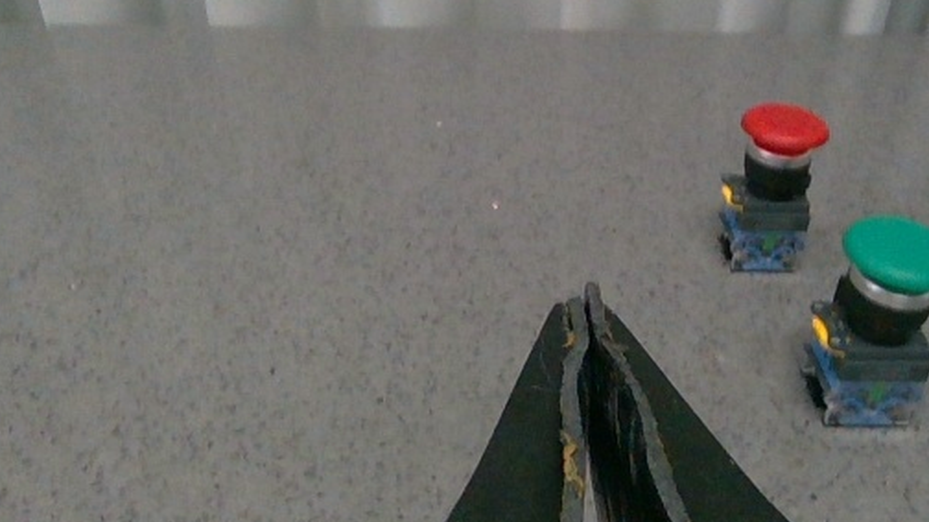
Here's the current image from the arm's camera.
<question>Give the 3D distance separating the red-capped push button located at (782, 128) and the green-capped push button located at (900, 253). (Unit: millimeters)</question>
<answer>Around 92 mm</answer>
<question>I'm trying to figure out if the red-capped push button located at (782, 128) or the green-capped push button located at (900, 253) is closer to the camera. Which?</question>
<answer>The green-capped push button</answer>
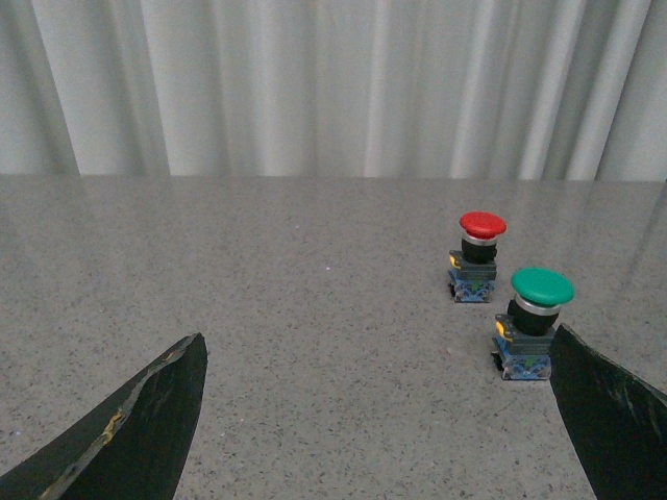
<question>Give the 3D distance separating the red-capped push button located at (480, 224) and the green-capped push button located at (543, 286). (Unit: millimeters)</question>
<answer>Around 92 mm</answer>
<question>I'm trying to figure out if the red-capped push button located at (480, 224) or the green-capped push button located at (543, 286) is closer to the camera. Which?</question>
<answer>The green-capped push button</answer>
